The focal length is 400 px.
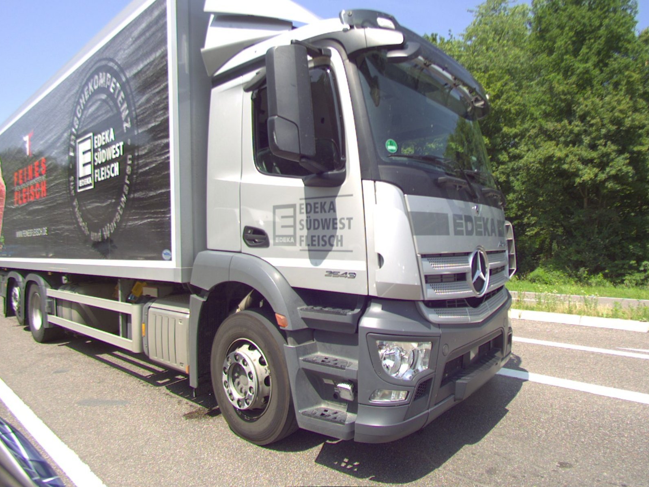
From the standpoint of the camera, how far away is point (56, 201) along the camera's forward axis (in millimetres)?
5616

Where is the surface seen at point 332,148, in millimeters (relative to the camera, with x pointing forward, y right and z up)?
(4560, 98, 1038)

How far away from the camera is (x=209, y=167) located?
12.0 ft

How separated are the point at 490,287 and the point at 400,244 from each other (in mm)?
1040

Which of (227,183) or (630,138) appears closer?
(227,183)

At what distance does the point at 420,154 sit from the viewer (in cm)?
253

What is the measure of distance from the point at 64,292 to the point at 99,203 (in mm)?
1961

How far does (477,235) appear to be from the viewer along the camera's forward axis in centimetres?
279

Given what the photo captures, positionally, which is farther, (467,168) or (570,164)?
(570,164)

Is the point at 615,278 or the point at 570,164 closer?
the point at 570,164

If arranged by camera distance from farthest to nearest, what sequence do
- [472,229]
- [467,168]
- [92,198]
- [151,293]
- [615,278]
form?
[615,278]
[151,293]
[92,198]
[467,168]
[472,229]

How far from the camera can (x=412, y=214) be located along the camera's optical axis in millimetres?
2298

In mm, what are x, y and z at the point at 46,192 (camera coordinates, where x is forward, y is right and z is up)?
(6021, -4036, 718)

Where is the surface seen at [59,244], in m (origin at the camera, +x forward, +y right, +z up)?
(5.45, -3.47, -0.01)

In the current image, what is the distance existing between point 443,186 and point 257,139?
4.66 ft

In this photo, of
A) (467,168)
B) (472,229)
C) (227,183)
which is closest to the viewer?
(472,229)

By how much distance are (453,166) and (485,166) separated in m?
0.36

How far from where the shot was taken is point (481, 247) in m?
2.82

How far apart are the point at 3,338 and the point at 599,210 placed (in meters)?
23.2

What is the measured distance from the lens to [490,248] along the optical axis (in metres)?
2.96

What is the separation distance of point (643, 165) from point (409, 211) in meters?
21.0

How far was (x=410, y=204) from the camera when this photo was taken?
236cm

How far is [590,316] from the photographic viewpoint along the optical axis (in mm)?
6966
